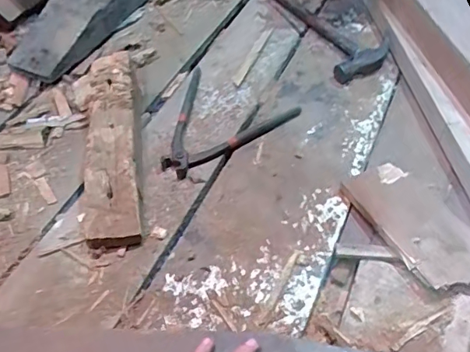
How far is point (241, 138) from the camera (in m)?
0.690
